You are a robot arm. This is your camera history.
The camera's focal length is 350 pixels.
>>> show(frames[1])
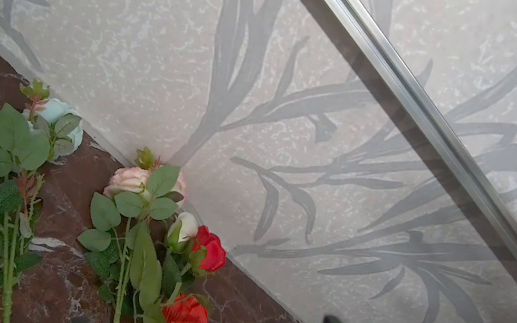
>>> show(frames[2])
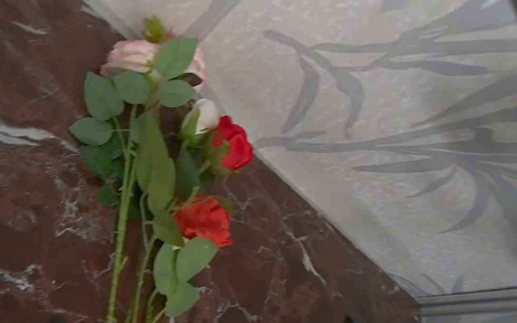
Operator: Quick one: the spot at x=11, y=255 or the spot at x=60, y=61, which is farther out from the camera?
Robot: the spot at x=60, y=61
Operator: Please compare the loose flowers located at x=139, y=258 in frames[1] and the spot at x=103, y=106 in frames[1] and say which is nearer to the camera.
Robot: the loose flowers located at x=139, y=258 in frames[1]
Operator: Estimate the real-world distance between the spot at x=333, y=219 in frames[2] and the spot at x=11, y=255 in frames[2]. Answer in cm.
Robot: roughly 55.0 cm
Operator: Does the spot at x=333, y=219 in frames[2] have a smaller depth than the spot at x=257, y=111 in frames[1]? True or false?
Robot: false
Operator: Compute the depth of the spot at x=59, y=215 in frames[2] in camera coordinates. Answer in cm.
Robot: roughly 29.9 cm
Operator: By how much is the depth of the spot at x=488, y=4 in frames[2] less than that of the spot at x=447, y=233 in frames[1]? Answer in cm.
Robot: 24.4 cm
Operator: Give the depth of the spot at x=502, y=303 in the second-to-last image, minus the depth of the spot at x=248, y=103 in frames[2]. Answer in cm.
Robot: 18.9 cm
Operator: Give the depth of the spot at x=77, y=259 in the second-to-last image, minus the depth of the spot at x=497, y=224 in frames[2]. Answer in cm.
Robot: -28.2 cm
